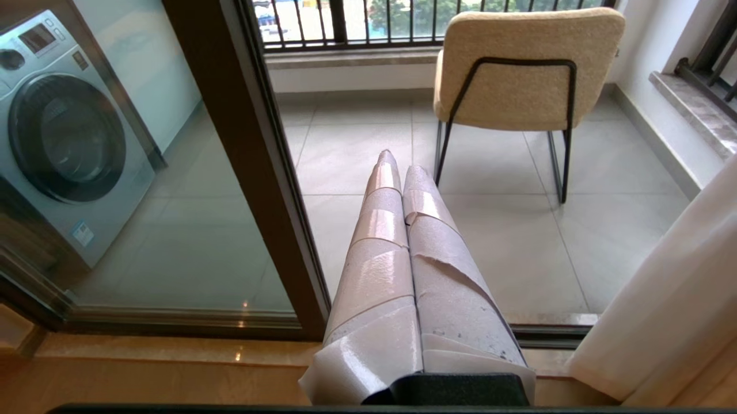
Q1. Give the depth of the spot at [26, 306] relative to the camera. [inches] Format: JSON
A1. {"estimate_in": 47.0}

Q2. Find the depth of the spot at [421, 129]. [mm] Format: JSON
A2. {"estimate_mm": 2066}

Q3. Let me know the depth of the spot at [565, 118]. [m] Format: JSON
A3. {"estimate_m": 1.370}

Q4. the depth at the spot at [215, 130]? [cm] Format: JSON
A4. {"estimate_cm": 63.6}

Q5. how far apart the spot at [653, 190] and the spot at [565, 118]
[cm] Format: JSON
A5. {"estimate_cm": 67.6}

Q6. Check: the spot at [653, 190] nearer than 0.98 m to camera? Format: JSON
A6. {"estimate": false}

